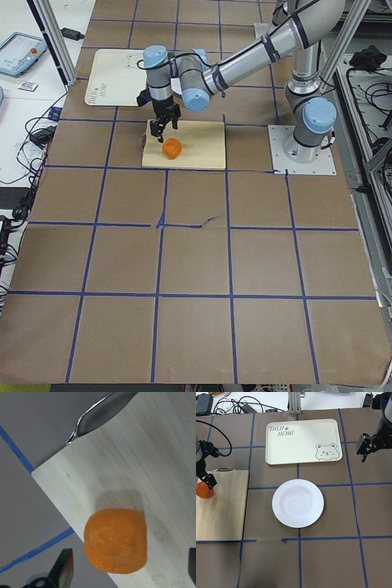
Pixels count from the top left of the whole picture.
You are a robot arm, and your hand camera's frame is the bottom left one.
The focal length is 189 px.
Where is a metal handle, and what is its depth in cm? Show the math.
Position in the image: (92, 414)
Edge pixels: (93, 405), (105, 422)
Span in pixels = √((105 - 93)² + (422 - 405)²) = 21 px
True span ≈ 2.3 cm
Depth = focal length · true span / span in pixels = 189 · 2.3 / 21 = 20.7 cm
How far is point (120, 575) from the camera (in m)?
0.279
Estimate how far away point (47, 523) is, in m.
0.279
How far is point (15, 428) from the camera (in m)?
0.237
